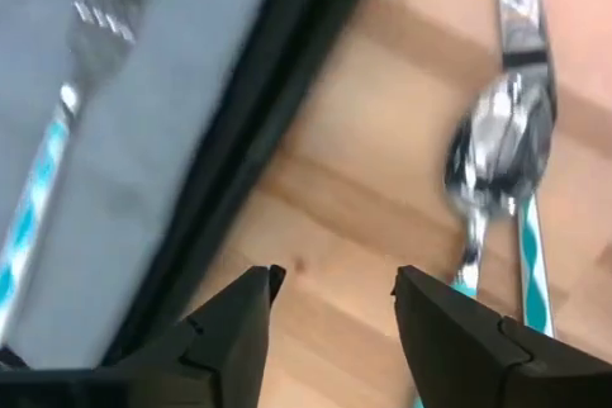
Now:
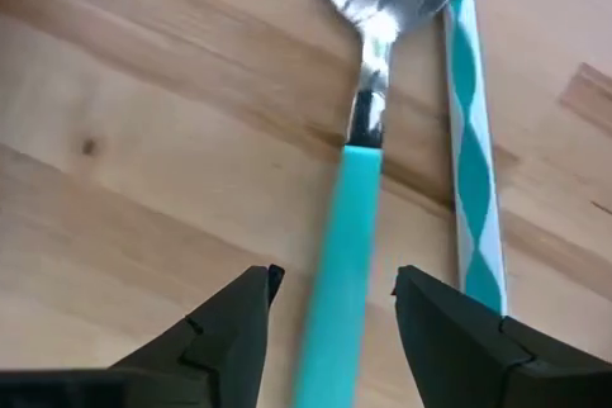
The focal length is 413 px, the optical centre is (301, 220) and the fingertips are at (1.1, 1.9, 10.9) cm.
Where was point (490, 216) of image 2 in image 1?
[547, 333]
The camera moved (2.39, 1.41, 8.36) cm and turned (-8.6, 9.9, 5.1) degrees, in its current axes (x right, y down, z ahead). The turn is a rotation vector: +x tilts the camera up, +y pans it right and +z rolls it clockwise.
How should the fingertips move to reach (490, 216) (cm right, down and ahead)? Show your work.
In image 1: (547, 333)
Lens distortion: small
Without the rotation = (547, 333) rotated by (8.6, -9.9, -5.1) degrees = (459, 245)
Shift in x = 459 - 490 = -31 px
Pixels from centre = 459 - 301 = 158 px
Depth = (focal length · move right - pixels from centre · move ahead) / shift = (413 · 2.39 - 158 · 8.36) / (-31) = (987.07 - 1320.88) / (-31) = -333.81 / (-31) = 10.8 cm
Right of the camera = (x - centre x) · depth / focal length = (490 - 301) · 10.8 / 413 = 4.9 cm
Down from the camera = (y - centre y) · depth / focal length = (216 - 220) · 10.8 / 413 = -0.1 cm
Offset = (right, down, depth) - fingertips = (4.9, -0.1, 10.8) - (1.1, 1.9, 10.9) = (3.8, -2.0, -0.1) cm
Between the fingers? no
